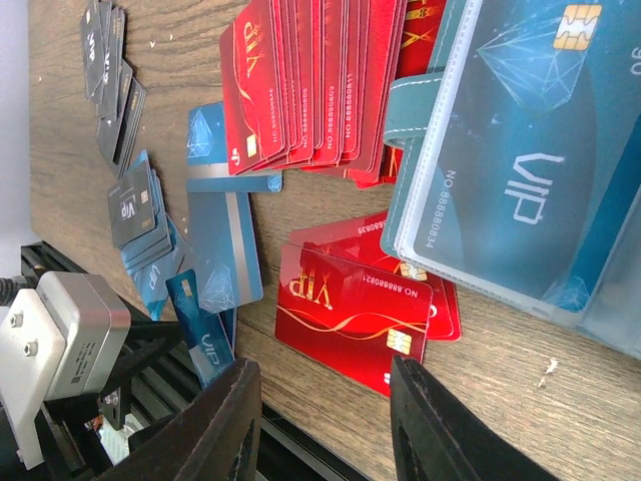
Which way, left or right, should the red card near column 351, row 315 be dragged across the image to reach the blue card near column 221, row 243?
Left.
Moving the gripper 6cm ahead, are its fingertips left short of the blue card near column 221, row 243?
Yes.
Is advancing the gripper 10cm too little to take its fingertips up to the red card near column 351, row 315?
No.
